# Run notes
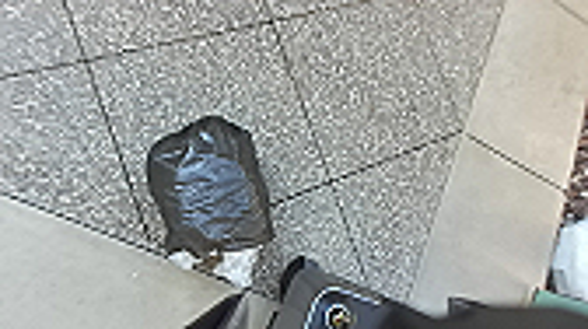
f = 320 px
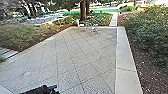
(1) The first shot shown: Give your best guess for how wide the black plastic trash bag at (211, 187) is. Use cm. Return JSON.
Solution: {"value_cm": 23.2}
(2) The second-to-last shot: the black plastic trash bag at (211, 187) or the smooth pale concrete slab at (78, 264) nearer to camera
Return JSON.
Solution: {"value": "black plastic trash bag"}
